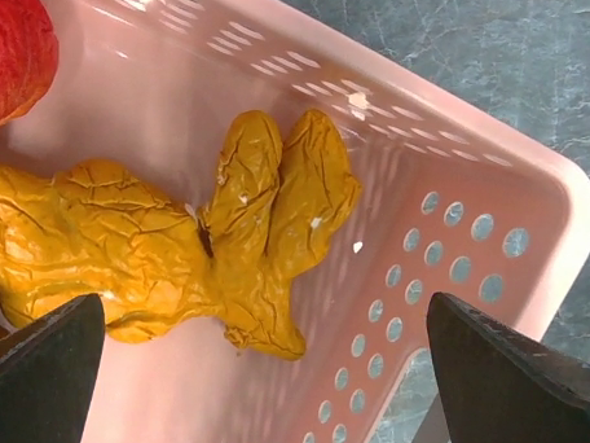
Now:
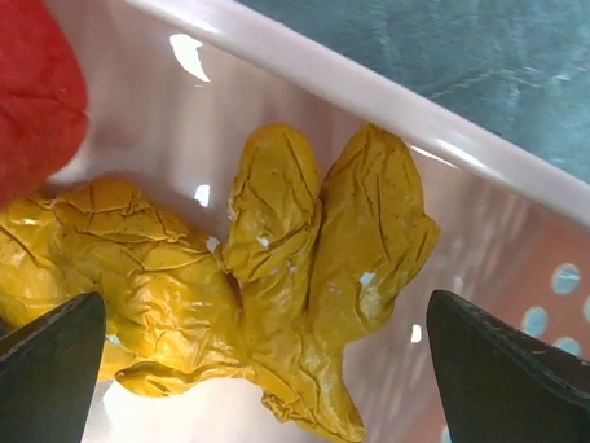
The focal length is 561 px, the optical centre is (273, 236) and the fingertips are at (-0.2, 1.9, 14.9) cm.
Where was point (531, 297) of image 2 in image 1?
[408, 221]
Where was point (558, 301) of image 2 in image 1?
[426, 219]
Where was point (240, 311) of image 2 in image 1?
[211, 261]
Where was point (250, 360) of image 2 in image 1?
[221, 299]
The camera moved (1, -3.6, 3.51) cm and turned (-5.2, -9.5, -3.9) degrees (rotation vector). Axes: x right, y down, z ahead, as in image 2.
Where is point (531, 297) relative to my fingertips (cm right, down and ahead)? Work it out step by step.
In image 1: (408, 221)
Lens distortion: small
Corrected for the turn = (408, 221) rotated by (5.2, 9.5, 3.9) degrees = (515, 181)
Shift in y = 181 - 297 = -116 px
Pixels from centre = 181 - 236 = -55 px
Depth = (focal length * move down - pixels from centre * move ahead) / shift = (561 * (-3.6) - (-55) * 3.51) / (-116) = (-2019.6 - (-193.05)) / (-116) = -1826.55 / (-116) = 15.7 cm
Right of the camera = (x - centre x) * depth / focal length = (531 - 273) * 15.7 / 561 = 7.2 cm
Down from the camera = (y - centre y) * depth / focal length = (297 - 236) * 15.7 / 561 = 1.7 cm
From the fingertips = (right, down, depth) - fingertips = (7.2, 1.7, 15.7) - (-0.2, 1.9, 14.9) = (7.4, -0.2, 0.8) cm
Between the fingers? no
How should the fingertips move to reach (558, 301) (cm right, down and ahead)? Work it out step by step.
In image 1: (426, 219)
Lens distortion: small
Corrected for the turn = (426, 219) rotated by (5.2, 9.5, 3.9) degrees = (536, 180)
Shift in y = 180 - 301 = -121 px
Pixels from centre = 180 - 236 = -56 px
Depth = (focal length * move down - pixels from centre * move ahead) / shift = (561 * (-3.6) - (-56) * 3.51) / (-121) = (-2019.6 - (-196.56)) / (-121) = -1823.04 / (-121) = 15.1 cm
Right of the camera = (x - centre x) * depth / focal length = (558 - 273) * 15.1 / 561 = 7.7 cm
Down from the camera = (y - centre y) * depth / focal length = (301 - 236) * 15.1 / 561 = 1.7 cm
From the fingertips = (right, down, depth) - fingertips = (7.7, 1.7, 15.1) - (-0.2, 1.9, 14.9) = (7.9, -0.2, 0.2) cm
Between the fingers? no
